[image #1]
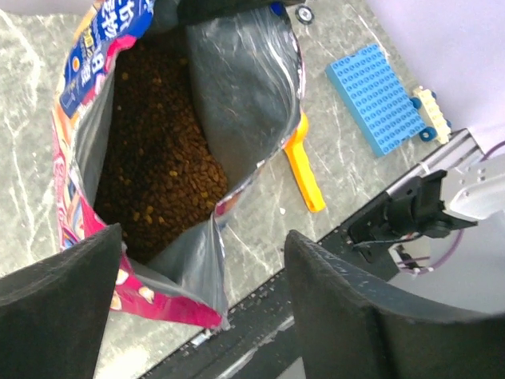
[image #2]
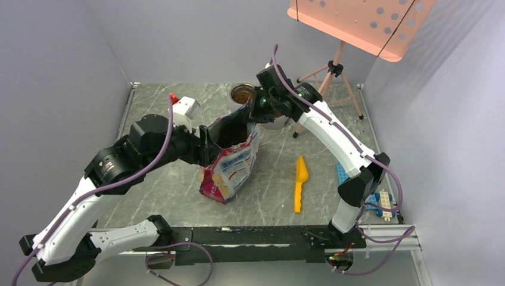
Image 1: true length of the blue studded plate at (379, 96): 189 mm
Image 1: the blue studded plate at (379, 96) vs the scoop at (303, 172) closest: The scoop
